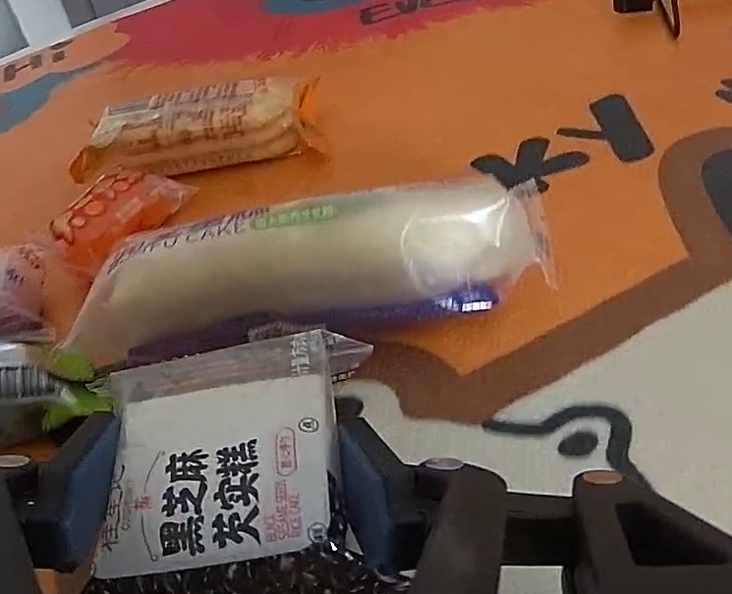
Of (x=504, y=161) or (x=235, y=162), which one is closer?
(x=504, y=161)

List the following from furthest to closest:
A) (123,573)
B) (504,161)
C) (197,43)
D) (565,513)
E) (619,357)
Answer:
(197,43) → (504,161) → (619,357) → (123,573) → (565,513)

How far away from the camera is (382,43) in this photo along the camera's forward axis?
362 mm

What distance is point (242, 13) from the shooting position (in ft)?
1.473

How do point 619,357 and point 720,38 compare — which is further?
point 720,38

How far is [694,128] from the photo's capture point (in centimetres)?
25.5

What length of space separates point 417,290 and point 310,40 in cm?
23.9

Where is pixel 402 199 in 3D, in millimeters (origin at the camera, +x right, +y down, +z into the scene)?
(10, -26, 195)

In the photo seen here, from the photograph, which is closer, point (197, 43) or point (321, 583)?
point (321, 583)

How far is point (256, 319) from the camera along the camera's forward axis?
19.6 centimetres

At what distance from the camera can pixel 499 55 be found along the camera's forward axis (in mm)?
326

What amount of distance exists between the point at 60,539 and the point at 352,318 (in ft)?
0.389

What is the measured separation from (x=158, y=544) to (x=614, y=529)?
0.243 feet

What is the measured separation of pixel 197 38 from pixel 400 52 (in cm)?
15.1

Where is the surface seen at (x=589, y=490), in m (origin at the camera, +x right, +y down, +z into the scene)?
(0.030, 0.025, 0.092)

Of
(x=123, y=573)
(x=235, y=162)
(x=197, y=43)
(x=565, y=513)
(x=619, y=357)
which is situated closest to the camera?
(x=565, y=513)

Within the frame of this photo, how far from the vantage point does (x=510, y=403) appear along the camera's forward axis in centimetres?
17.9

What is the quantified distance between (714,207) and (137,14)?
1.457 feet

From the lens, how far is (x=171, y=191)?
0.262 metres

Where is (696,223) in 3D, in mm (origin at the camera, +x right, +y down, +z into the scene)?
(105, -21, 215)

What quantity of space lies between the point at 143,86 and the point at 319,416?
308 mm

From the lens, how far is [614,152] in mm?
251

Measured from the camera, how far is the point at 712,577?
0.067 m
